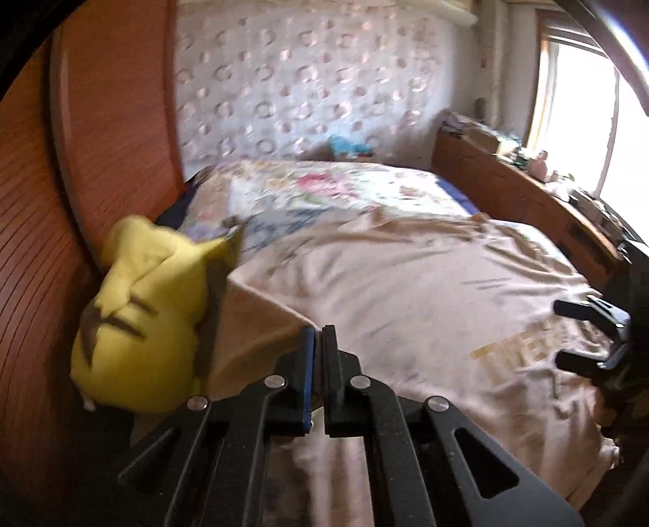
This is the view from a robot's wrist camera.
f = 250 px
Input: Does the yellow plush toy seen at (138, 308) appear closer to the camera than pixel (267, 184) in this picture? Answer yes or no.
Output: Yes.
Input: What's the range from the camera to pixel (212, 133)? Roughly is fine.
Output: 164 centimeters.
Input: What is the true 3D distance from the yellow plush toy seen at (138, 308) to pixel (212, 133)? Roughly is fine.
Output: 183 centimeters.
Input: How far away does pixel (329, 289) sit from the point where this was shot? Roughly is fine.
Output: 25 centimeters.
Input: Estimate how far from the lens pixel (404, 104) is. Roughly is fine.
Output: 167 centimeters.
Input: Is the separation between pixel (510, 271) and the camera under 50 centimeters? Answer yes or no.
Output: Yes.
